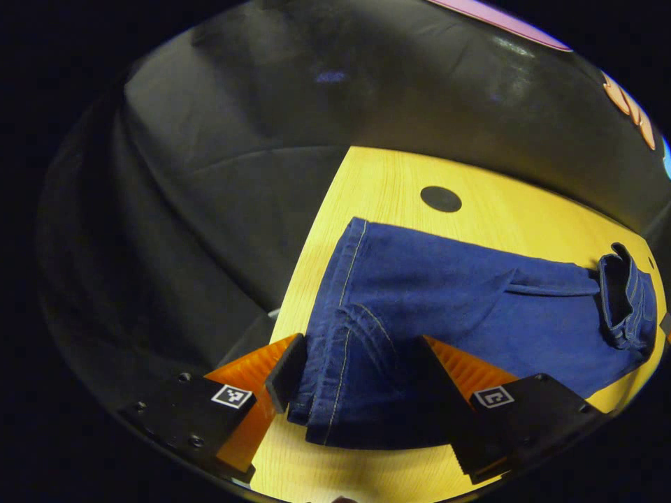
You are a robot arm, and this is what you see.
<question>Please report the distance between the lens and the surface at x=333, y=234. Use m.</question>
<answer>I'd estimate 0.188m.</answer>
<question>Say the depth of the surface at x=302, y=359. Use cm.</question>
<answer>The surface at x=302, y=359 sits about 11.4cm away.</answer>
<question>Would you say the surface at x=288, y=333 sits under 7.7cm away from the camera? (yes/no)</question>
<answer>No.</answer>
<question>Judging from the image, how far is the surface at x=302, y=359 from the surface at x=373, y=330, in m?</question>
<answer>That's roughly 0.046m.</answer>
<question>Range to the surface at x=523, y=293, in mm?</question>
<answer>The depth is 133mm.</answer>
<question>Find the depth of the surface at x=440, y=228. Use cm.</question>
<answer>I'd estimate 19.1cm.</answer>
